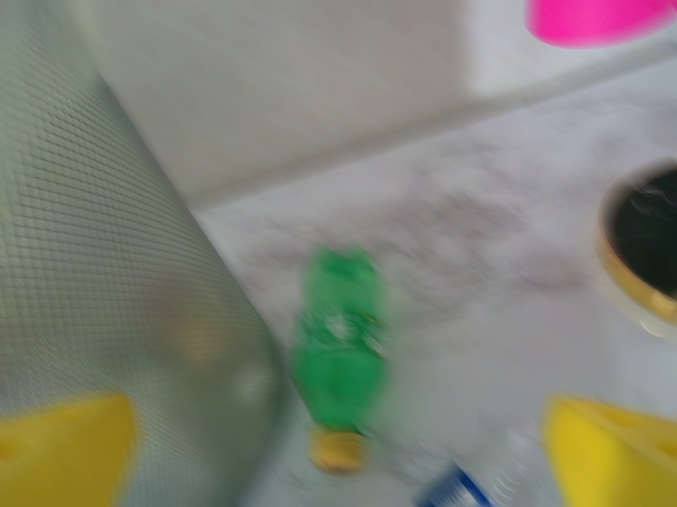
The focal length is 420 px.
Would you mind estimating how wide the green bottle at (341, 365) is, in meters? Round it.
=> 0.06
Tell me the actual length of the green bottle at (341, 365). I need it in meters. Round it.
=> 0.15
